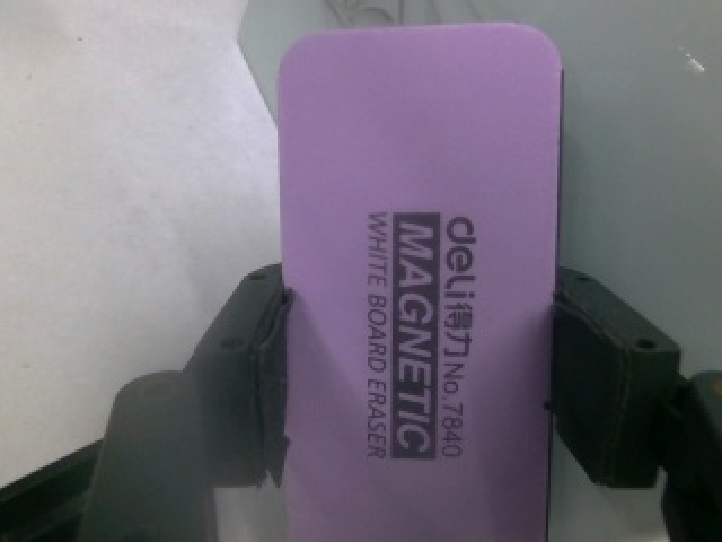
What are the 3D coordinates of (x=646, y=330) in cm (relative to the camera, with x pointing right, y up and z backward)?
(4.1, -0.9, -7.0)

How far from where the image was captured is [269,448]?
0.245 ft

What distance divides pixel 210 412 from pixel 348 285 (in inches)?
1.19

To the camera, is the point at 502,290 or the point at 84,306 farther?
the point at 84,306

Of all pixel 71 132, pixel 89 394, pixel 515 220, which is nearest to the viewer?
pixel 515 220

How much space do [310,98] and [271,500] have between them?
9.7 centimetres

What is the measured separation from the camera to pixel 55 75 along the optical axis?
0.182m

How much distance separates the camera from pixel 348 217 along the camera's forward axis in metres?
0.084

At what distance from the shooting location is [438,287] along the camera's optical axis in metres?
0.085

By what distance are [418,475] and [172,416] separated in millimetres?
45

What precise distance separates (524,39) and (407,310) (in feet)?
0.159

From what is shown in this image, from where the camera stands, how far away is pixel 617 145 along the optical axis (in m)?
0.096

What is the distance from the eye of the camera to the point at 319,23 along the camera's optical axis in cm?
16.2

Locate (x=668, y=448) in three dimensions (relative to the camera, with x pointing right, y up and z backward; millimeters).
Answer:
(43, -24, -66)

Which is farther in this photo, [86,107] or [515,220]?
[86,107]

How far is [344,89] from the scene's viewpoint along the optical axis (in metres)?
0.082

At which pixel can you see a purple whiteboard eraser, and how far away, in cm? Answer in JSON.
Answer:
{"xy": [416, 272], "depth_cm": 8.5}

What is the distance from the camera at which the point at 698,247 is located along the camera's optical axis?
0.087 metres
